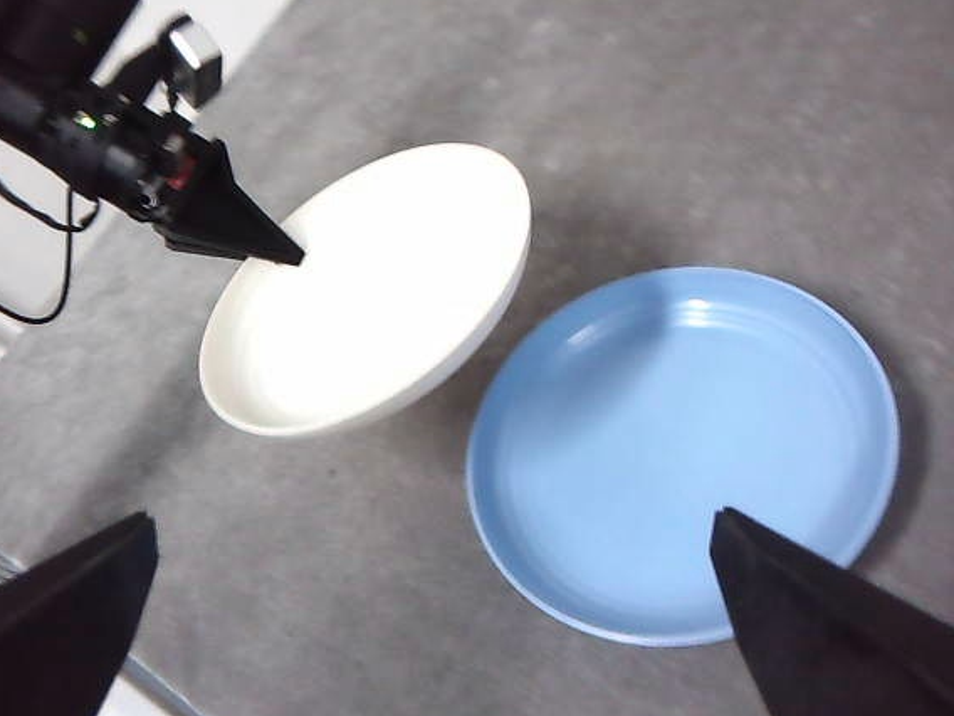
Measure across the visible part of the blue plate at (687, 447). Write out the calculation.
True size ~ 19.8 cm
Opposite edges: (496, 564), (863, 340)
Size in pixels = sqrt((863 - 496)**2 + (564 - 340)**2) = 430 px
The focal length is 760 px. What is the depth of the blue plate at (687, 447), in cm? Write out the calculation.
Distance = focal length * true size / size in pixels = 760 * 19.8 / 430 = 35.0 cm
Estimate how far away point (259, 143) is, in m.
0.769
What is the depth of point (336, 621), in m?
0.421
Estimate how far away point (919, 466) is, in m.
0.331
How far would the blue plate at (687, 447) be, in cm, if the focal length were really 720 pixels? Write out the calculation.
Distance = focal length * true size / size in pixels = 720 * 19.8 / 430 = 33.2 cm
